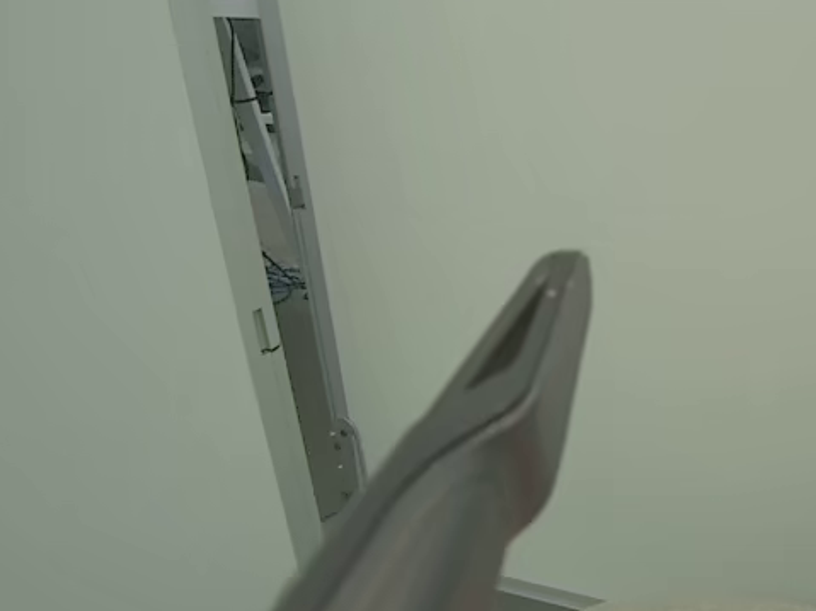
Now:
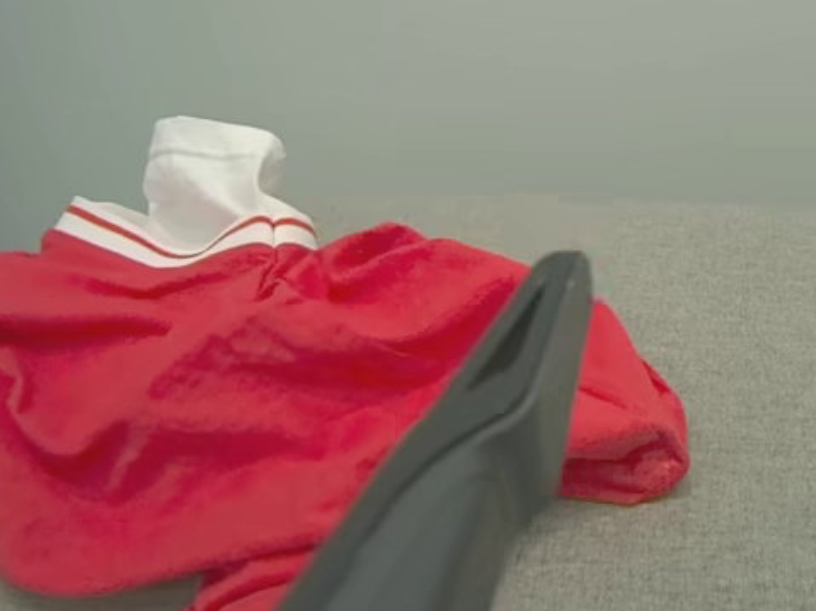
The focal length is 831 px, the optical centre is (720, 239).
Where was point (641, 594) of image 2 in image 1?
out of view
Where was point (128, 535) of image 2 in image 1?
out of view
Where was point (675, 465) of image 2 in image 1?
out of view
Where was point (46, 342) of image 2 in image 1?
out of view
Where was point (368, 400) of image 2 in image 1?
out of view
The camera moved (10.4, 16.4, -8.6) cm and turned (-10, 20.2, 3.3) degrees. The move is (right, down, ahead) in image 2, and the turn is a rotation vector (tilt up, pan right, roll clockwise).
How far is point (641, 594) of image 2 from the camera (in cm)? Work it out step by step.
Match in image 1: out of view, so can't triangulate
Estimated depth: about 24.9 cm
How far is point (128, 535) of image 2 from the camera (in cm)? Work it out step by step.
Match in image 1: out of view, so can't triangulate
Estimated depth: about 24.6 cm
